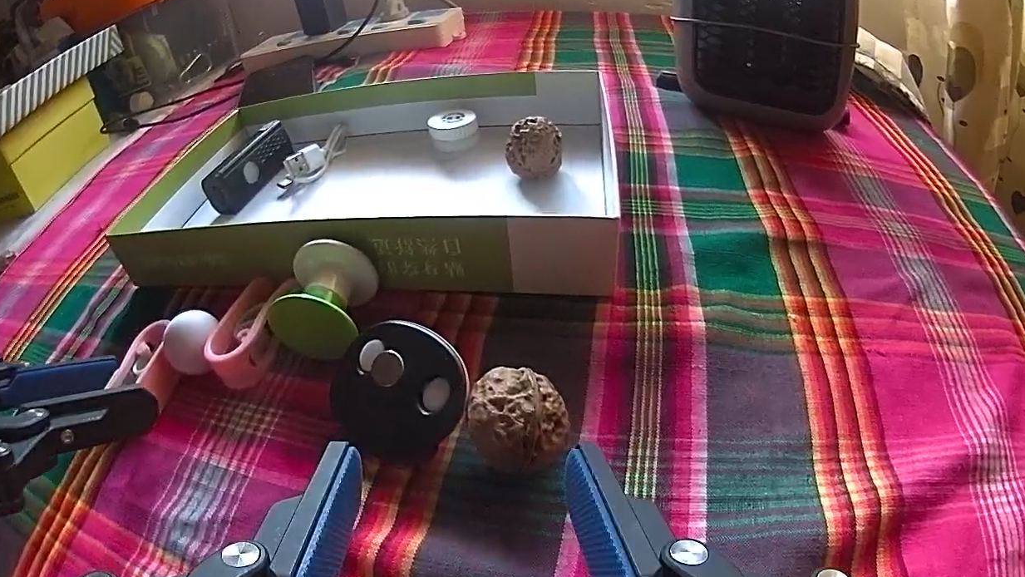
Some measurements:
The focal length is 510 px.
Q1. To reach the loose walnut, which way would the green-and-white spool need to slide across the image, right or left?
A1. right

Q2. Does the width of the loose walnut exceed 1 centimeter?
A2. Yes

Q3. Which way does the loose walnut have to go in the picture to reach the shallow green-and-white box located at column 546, row 259? Up or down?
A3. up

Q4. answer left or right: which way must the grey heater move to be horizontally centred in the image?
A4. left

Q5. Quick one: in the image, is the grey heater down or up from the shallow green-and-white box located at column 546, row 259?
A5. up

